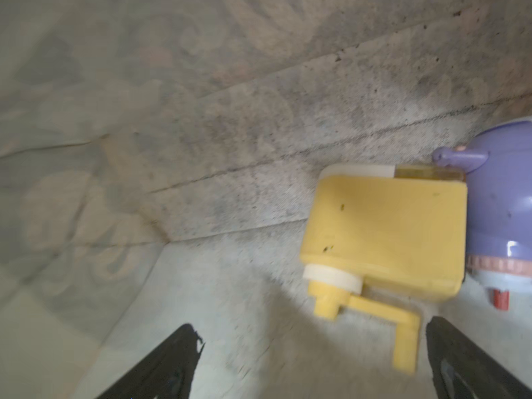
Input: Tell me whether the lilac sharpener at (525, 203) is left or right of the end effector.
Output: right
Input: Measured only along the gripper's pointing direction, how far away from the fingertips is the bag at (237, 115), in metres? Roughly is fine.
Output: 0.14
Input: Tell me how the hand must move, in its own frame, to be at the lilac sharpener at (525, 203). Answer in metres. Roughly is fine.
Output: right by 0.11 / up by 0.04 / forward by 0.04
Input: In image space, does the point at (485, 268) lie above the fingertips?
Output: yep
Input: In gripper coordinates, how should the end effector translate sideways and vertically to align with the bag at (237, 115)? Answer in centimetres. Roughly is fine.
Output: left by 5 / up by 6
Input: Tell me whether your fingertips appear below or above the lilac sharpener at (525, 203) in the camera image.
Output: below
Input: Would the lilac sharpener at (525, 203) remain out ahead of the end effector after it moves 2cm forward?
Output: yep
